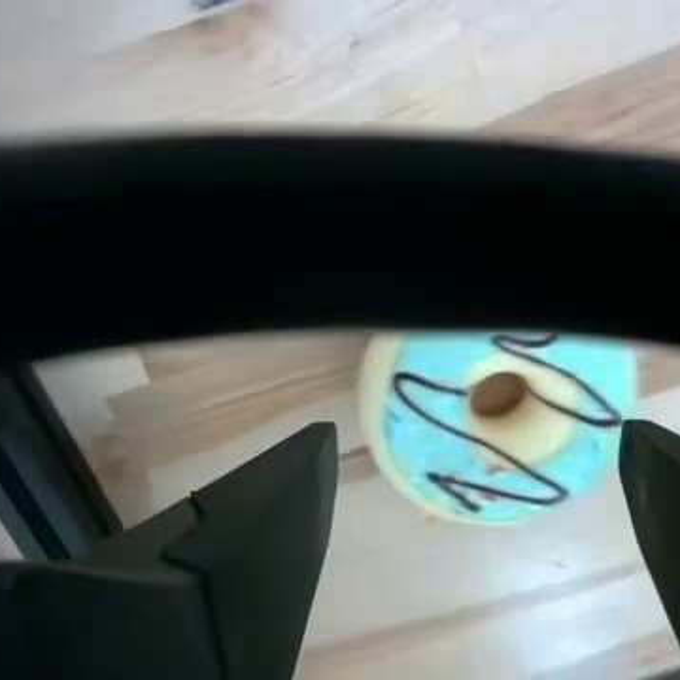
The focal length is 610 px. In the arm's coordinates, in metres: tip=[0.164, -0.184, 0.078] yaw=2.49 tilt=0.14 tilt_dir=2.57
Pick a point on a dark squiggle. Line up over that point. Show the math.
Dark squiggle: pixel (510, 342)
Going straight down, the gripper lands at: (432, 337)
Gap right in the picture ≈ 0.021 m
Gap up in the picture ≈ -0.001 m
Picture right, in the arm's axes = (cos(yaw), sin(yaw)) = (cos(2.49), sin(2.49)) = (-0.795, 0.606)
Picture up, in the arm's axes = (-sin(yaw), cos(yaw)) = (-0.606, -0.795)
Move = gap right · picture right + gap up · picture up = 0.021 · (-0.795, 0.606) + (-0.001) · (-0.606, -0.795) = (-0.016, 0.014) m
Goal = tip + move = (0.164, -0.184) + (-0.016, 0.014) = (0.148, -0.170) m
Distance to move = √((-0.016)² + 0.014²) = 0.021 m
Lined up before the move (within 0.02 m)? 0.021 ≥ 0.02, so no
